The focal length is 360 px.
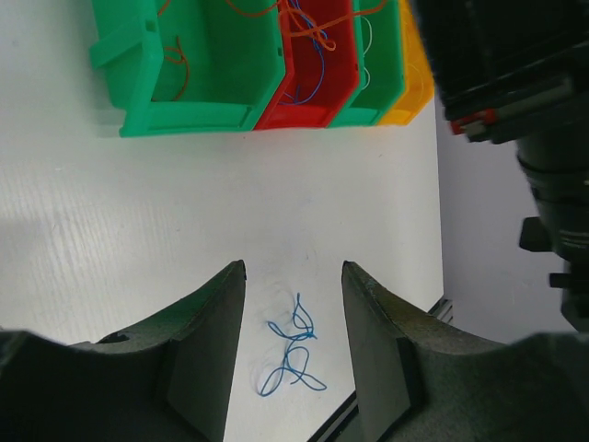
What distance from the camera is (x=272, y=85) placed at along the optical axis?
0.964 feet

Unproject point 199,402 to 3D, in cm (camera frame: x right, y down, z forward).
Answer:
(-2.2, 3.9, 8.0)

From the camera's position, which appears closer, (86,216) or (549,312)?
(86,216)

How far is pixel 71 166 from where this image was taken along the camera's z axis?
9.55 inches

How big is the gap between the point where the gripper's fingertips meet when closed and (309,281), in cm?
31.0

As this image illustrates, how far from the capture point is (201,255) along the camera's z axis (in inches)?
12.86

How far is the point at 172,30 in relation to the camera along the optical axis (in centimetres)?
29.5

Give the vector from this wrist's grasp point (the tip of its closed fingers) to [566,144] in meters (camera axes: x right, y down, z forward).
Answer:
(0.129, -0.056, 0.019)

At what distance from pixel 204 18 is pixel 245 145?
0.381 feet

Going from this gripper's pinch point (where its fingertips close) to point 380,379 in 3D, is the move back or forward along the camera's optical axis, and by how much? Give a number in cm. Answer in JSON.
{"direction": "back", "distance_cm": 6.7}

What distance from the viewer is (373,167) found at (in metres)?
0.58

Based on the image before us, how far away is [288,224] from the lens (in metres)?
0.42

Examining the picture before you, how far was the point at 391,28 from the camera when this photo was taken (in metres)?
0.46

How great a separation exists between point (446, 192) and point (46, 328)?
831 millimetres

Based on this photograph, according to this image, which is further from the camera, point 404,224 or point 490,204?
point 490,204

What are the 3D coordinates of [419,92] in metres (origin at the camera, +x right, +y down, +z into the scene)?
(0.193, -0.212, 0.567)

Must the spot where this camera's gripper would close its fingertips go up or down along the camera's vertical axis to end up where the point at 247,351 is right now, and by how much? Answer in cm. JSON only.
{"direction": "down", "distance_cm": 11.2}

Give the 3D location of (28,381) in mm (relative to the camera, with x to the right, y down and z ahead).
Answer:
(-26, 15, 35)

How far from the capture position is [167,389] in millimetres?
61

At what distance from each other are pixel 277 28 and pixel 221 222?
173 mm

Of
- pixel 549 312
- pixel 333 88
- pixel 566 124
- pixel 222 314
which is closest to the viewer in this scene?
pixel 222 314

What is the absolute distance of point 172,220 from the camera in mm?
304

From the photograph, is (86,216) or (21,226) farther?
(86,216)

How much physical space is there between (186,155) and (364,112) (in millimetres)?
247

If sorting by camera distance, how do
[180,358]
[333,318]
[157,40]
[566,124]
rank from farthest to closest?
1. [333,318]
2. [157,40]
3. [566,124]
4. [180,358]

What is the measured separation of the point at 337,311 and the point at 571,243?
33.5 centimetres

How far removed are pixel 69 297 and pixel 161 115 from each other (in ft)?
0.46
